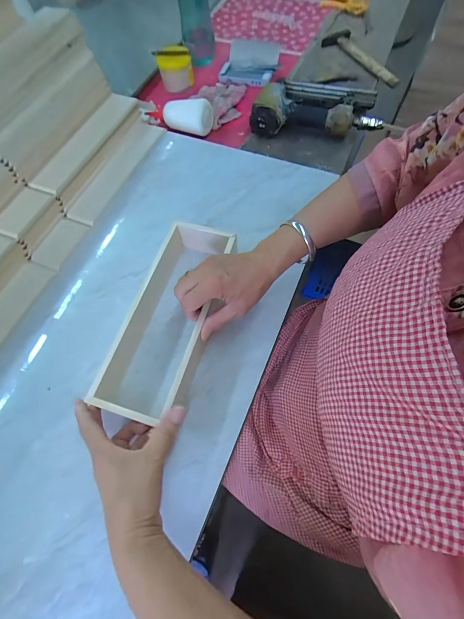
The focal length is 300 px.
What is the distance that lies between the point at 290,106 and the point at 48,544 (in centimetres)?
79.8

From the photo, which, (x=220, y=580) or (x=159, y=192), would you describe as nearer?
(x=159, y=192)

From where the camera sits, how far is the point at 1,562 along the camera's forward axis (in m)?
0.332

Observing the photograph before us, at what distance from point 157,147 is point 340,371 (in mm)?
594

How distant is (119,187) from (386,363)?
1.865ft

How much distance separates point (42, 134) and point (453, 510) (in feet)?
2.324

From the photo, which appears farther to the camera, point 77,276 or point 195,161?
point 195,161

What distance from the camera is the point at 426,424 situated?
0.479ft

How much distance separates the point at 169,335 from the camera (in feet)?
1.414

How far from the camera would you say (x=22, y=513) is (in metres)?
0.351

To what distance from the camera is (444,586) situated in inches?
5.27

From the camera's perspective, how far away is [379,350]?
174mm

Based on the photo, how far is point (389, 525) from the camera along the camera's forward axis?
0.495 ft

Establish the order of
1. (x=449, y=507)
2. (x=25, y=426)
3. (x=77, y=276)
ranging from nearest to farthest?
(x=449, y=507) < (x=25, y=426) < (x=77, y=276)

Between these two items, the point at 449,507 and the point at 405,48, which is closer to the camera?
the point at 449,507

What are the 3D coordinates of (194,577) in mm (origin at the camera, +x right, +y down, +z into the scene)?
(-31, 222, 245)

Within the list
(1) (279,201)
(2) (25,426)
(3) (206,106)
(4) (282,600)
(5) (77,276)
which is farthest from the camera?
(4) (282,600)

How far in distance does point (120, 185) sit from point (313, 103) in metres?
0.427

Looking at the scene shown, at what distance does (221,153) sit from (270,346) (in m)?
0.410

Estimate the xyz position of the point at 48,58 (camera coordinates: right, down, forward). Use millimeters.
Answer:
(-299, -410, 484)

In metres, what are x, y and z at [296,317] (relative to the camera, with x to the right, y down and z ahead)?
(0.110, 0.014, 0.505)

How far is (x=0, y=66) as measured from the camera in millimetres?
444

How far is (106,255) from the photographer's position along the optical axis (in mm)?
497
